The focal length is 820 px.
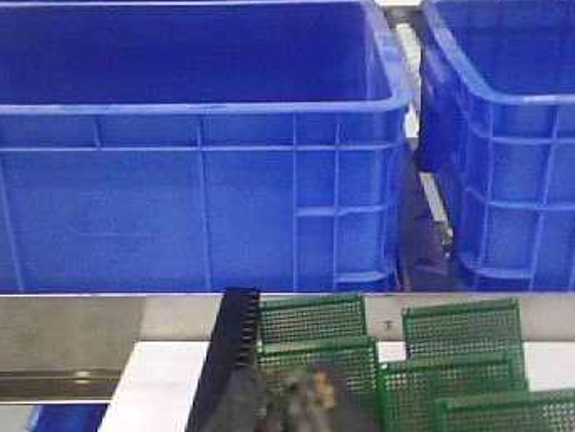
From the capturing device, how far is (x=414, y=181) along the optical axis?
2.601 feet

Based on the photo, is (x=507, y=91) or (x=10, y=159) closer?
(x=10, y=159)

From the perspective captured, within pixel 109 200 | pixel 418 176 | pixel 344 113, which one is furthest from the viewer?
pixel 418 176

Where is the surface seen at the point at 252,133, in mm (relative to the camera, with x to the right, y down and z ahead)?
(-24, -55, 550)

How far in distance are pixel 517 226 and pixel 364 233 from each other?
0.108m

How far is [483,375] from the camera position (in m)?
0.371

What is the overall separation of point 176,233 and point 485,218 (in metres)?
0.221

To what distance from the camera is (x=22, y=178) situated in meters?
0.570

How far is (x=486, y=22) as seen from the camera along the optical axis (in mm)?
824

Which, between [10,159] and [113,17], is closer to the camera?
[10,159]

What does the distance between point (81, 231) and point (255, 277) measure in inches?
5.12

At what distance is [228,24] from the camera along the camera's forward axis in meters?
0.826

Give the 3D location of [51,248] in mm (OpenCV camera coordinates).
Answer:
(-172, 24, 596)

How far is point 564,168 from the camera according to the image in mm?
564

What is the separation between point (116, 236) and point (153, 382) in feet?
0.363

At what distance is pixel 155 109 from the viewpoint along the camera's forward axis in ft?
1.789

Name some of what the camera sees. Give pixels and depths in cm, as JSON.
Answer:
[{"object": "boards", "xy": [481, 406], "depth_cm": 33.6}]

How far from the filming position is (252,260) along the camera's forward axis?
59.9 cm
